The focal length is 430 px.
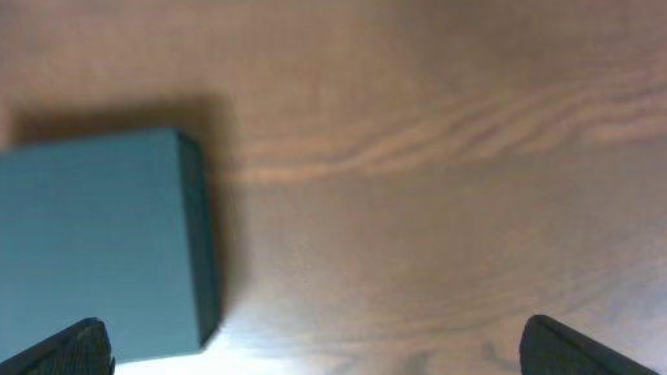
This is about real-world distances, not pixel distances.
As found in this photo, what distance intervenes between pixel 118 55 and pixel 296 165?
215 mm

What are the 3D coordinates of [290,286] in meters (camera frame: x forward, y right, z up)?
(0.414, -0.043, -0.097)

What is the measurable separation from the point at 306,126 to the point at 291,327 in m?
0.20

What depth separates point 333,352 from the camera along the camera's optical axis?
1.350ft

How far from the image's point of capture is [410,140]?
16.97 inches

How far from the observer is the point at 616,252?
0.43 metres

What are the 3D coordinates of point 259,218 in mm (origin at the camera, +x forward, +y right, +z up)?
(417, -74, -31)

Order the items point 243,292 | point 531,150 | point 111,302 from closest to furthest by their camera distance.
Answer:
point 111,302
point 243,292
point 531,150

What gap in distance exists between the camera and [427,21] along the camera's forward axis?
17.40 inches

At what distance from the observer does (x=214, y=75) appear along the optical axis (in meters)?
0.42

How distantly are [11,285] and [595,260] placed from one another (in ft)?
1.74

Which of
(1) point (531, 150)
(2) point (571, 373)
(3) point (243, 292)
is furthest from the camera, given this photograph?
(1) point (531, 150)

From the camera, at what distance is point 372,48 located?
436 mm

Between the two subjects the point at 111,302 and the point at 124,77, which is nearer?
the point at 111,302

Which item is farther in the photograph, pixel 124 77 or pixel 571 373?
pixel 124 77

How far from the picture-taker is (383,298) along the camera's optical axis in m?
0.42

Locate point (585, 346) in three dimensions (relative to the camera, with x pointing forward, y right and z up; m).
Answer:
(0.080, 0.046, -0.029)

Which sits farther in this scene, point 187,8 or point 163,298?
point 187,8

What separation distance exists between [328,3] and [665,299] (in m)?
0.45

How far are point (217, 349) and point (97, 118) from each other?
0.26m

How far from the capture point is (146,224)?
13.03 inches

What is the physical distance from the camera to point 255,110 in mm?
424

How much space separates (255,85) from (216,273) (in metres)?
0.19
